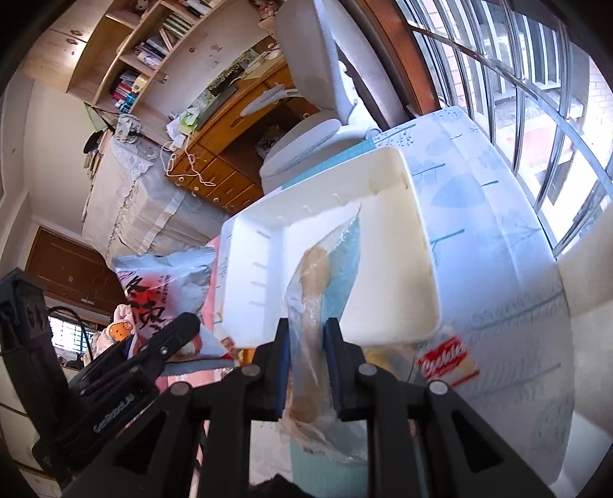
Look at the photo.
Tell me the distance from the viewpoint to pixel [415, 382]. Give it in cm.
Approx. 23.2 cm
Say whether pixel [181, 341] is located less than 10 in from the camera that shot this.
Yes
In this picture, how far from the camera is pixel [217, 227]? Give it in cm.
Approx. 163.3 cm
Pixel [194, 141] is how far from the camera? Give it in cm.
Approx. 102.1 cm
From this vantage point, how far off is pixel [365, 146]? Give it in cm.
Approx. 39.3 cm
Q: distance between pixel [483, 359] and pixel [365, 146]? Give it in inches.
Approx. 15.6 in
